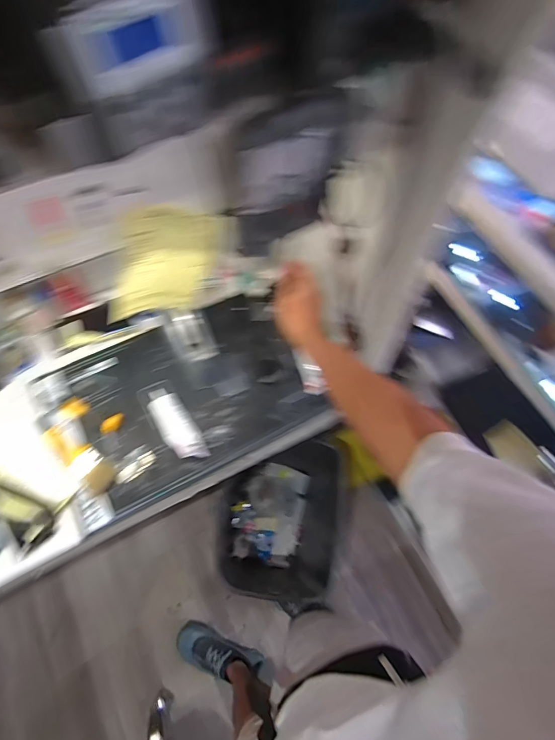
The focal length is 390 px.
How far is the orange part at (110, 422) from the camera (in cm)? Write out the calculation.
Edge pixels: (100, 430), (124, 417)
Physical size ~ 5.3 cm
Size in the image = sqrt((124 - 100)**2 + (430 - 417)**2) = 27 px
Depth = focal length * physical size / size in the image = 390 * 5.3 / 27 = 76.6 cm
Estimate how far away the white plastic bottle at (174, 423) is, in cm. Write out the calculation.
Edge pixels: (153, 390), (196, 458)
Physical size ~ 15.3 cm
Size in the image = sqrt((196 - 153)**2 + (458 - 390)**2) = 80 px
Depth = focal length * physical size / size in the image = 390 * 15.3 / 80 = 74.6 cm
